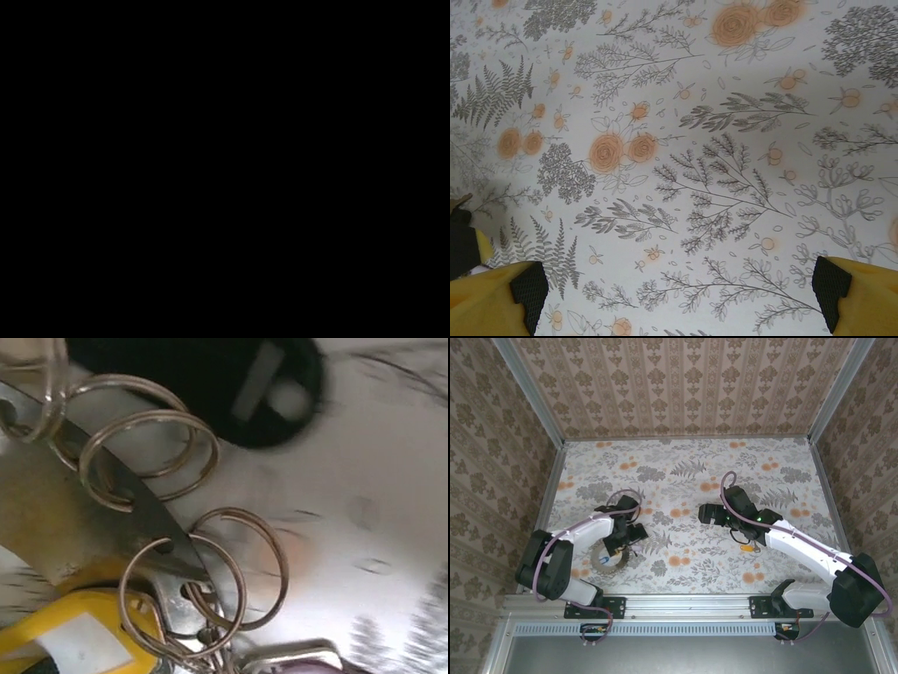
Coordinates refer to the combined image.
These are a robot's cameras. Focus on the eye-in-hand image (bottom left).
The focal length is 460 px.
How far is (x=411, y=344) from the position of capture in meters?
0.07

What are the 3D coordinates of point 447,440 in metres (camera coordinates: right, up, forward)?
(0.041, 0.012, 0.080)

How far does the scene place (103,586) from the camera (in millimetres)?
90

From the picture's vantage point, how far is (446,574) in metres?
0.09

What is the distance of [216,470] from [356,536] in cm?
3.1

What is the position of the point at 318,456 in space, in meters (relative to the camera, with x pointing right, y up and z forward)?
(0.017, 0.009, 0.082)

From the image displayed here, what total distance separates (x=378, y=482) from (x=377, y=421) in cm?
1.2

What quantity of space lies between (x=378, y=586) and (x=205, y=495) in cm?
4.1

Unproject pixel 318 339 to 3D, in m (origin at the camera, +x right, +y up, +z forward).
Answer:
(0.016, 0.028, 0.074)

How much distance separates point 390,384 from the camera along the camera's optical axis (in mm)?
77

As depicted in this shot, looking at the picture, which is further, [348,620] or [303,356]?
[348,620]

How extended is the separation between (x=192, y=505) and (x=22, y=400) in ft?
0.11

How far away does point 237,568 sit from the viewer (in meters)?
0.09

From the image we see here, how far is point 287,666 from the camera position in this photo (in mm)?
101

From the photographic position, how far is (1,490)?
0.270ft

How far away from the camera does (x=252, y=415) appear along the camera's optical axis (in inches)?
3.13

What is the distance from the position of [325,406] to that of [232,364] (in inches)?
0.70

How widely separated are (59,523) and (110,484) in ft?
0.04

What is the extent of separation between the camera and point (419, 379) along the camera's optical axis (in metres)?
0.08
